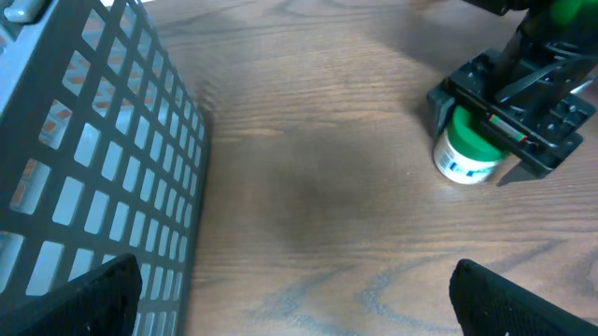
<question>Please identify which of point (x=151, y=288) and point (x=98, y=162) is nearest the camera.</question>
<answer>point (x=98, y=162)</answer>
<question>What depth would a depth sensor at the camera report for point (x=462, y=206), in inches? Leave out the unit.</question>
<answer>13.5</answer>
<question>Distance between point (x=90, y=124) and point (x=562, y=291) please
Answer in inches. Leave out the unit.</question>
<answer>17.0</answer>
